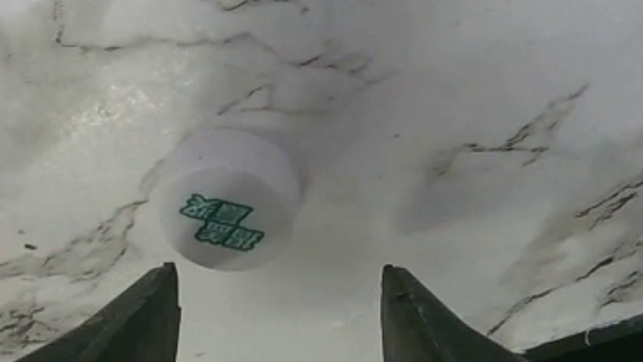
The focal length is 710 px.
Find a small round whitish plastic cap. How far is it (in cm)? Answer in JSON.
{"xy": [230, 185], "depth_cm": 14.7}
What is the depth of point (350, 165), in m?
0.15
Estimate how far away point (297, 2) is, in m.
0.13
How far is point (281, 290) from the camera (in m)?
0.18
